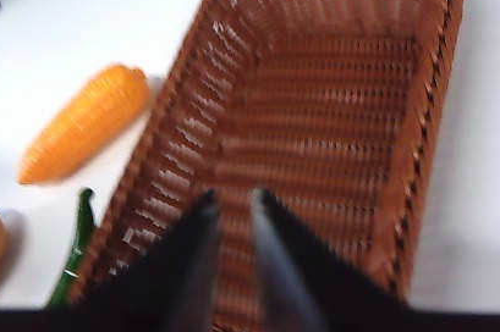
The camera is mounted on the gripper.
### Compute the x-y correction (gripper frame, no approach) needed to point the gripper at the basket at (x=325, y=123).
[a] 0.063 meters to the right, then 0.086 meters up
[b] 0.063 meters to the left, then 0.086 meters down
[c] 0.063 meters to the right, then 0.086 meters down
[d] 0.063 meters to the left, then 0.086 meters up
[c] 0.063 meters to the right, then 0.086 meters down

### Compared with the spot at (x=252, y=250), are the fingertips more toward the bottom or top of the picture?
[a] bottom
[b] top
[b] top

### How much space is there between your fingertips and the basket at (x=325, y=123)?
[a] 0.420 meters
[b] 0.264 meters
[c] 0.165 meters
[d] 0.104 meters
[b] 0.264 meters

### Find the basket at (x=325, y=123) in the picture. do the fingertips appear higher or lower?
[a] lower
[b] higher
[a] lower

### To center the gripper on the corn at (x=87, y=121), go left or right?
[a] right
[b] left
[b] left

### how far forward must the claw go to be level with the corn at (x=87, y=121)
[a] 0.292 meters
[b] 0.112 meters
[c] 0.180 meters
[a] 0.292 meters

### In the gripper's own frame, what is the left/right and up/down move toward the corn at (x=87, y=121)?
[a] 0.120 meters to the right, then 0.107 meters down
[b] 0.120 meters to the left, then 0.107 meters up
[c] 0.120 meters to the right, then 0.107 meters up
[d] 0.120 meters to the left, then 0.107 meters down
[d] 0.120 meters to the left, then 0.107 meters down

